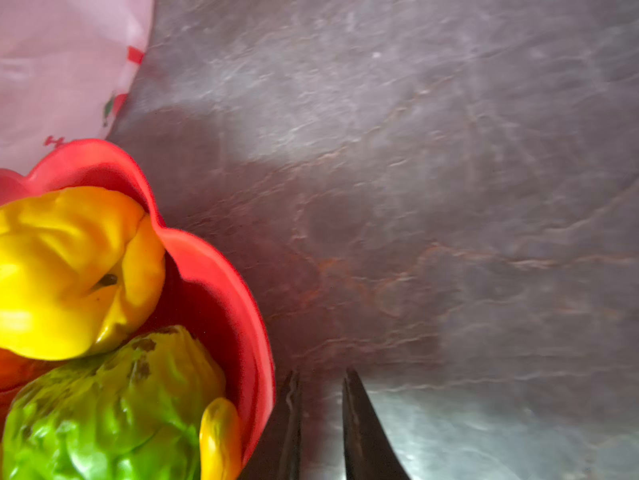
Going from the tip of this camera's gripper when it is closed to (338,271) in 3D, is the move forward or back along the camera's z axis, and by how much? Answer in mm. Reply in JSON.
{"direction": "forward", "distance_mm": 35}

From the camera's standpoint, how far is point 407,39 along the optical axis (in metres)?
0.129

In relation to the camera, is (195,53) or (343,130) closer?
(343,130)

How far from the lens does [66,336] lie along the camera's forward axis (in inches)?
4.06

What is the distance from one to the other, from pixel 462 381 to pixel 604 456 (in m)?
0.048

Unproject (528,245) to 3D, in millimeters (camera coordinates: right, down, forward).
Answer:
(84, 2, 109)

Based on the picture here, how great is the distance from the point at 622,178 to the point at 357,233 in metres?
0.103

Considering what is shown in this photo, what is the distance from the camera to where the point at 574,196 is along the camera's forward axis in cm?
10.6

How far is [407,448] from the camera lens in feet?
0.381

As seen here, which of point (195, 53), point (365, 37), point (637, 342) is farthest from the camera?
point (195, 53)

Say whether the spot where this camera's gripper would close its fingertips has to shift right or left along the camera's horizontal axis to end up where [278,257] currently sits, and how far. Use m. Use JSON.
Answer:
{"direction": "left", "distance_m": 0.020}

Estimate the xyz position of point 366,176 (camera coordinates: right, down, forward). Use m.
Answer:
(0.023, -0.029, 0.130)

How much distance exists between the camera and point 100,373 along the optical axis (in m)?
0.101

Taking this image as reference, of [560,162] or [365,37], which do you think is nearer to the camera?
[560,162]

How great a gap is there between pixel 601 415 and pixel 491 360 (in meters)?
0.037

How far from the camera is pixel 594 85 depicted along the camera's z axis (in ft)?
0.351

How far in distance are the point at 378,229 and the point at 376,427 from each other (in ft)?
0.251

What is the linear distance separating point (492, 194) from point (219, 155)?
0.140m

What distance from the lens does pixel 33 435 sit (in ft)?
0.288

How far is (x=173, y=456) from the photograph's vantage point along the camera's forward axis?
3.68 inches

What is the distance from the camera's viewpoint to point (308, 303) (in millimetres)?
133

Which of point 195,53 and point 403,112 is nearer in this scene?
point 403,112

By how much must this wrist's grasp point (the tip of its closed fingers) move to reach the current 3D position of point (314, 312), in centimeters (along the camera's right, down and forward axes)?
(-0.1, -1.5, 3.7)

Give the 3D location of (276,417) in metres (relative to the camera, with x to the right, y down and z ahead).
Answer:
(-0.011, 0.044, 0.073)

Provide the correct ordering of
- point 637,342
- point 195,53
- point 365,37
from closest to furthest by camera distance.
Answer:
point 637,342, point 365,37, point 195,53

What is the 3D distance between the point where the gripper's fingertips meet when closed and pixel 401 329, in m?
0.047
